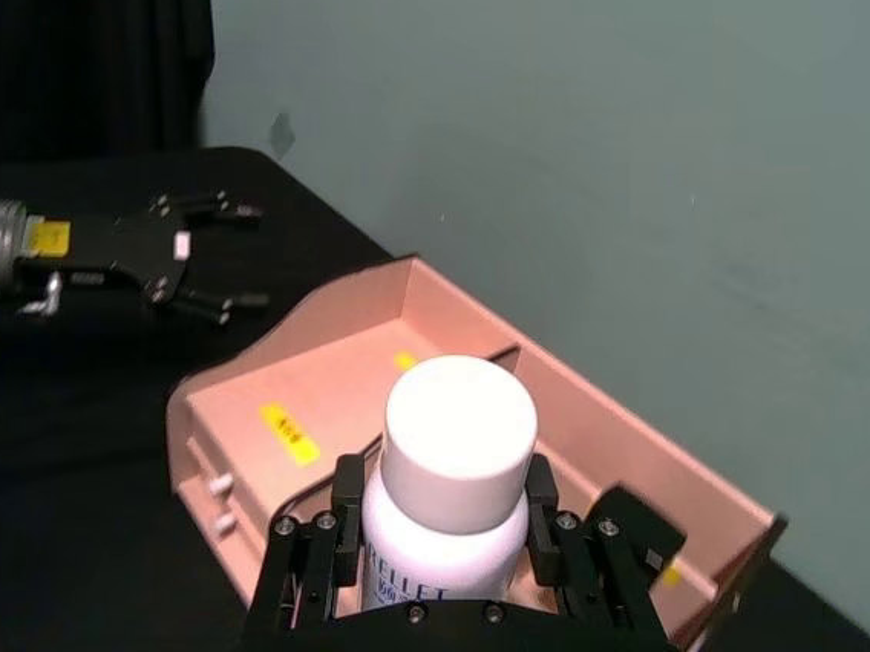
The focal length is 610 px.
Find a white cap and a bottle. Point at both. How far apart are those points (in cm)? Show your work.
White cap: pixel (460, 421), depth ≈ 13.2 cm
Bottle: pixel (443, 495), depth ≈ 12.5 cm
Offset across the image ≈ 1.4 cm
Depth offset = 13.2 − 12.5 = 0.7 cm
Total distance = √(offset across the image² + depth offset²) = √(1.4² + 0.7²) = 1.6 cm
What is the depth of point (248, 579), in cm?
35.2
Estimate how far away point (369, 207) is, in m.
0.750
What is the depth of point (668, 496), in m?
0.327
